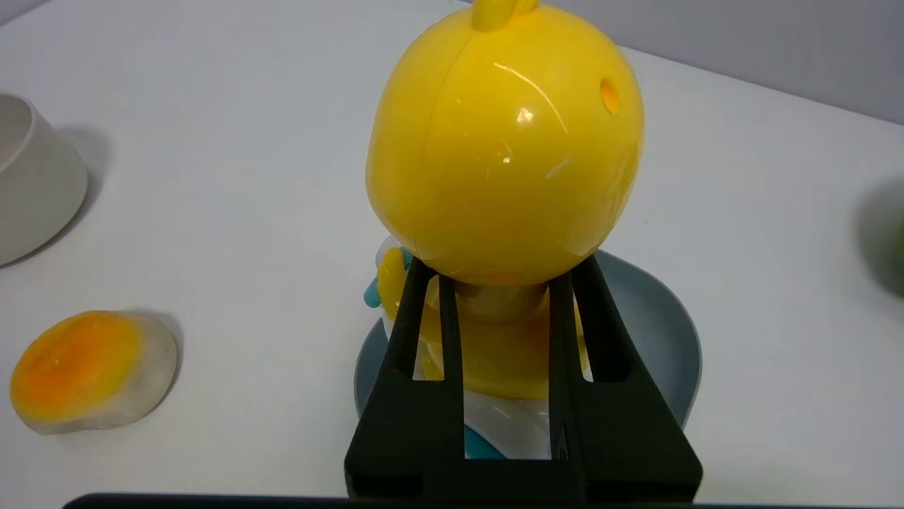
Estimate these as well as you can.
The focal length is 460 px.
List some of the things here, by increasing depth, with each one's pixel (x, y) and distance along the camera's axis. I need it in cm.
1. yellow and white toy: [92, 370]; 20.7 cm
2. gray plate: [663, 333]; 21.5 cm
3. white cup: [44, 179]; 27.7 cm

